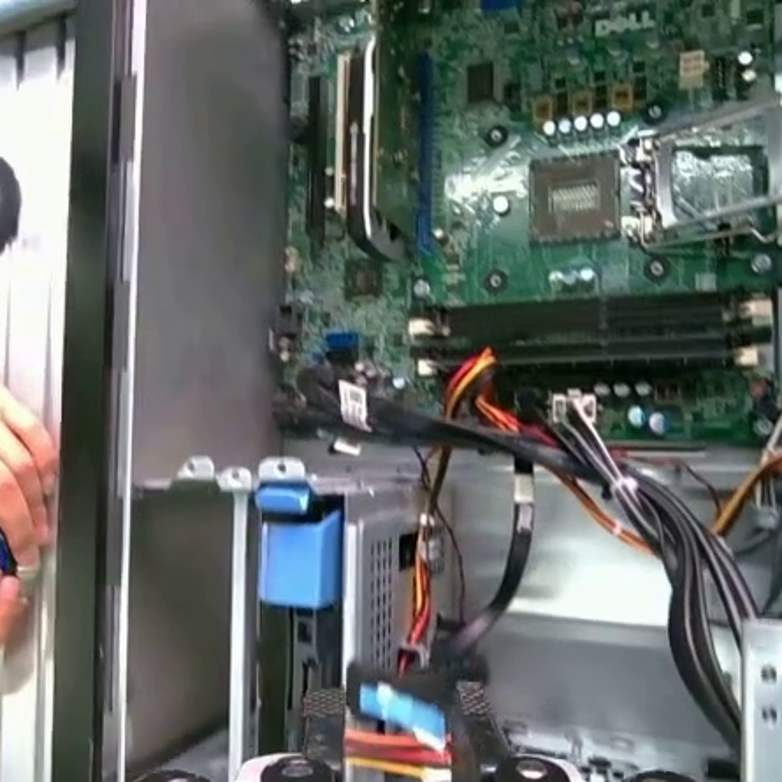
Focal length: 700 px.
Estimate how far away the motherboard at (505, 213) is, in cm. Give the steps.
True span ≈ 24.2 cm
Endpoints: (289, 205), (775, 225)
Span in pixels = √((775 - 289)² + (225 - 205)²) = 486 px
Distance from the camera = focal length · true span / span in pixels = 700 · 24.2 / 486 = 34.9 cm
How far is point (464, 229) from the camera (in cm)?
35.7
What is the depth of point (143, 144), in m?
0.25
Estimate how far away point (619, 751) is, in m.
0.33
